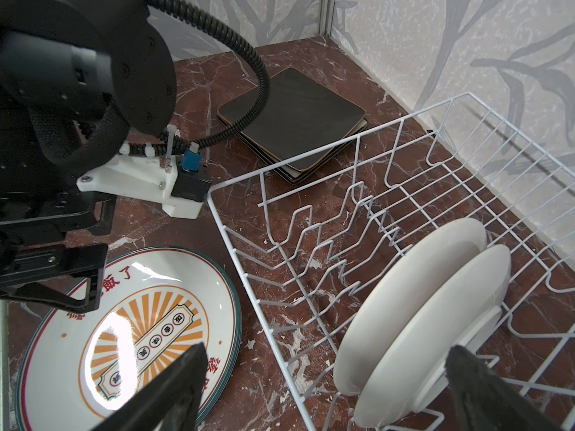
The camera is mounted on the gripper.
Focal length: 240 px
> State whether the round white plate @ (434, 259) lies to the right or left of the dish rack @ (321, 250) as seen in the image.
right
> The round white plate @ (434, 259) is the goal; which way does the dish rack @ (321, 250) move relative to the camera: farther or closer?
closer
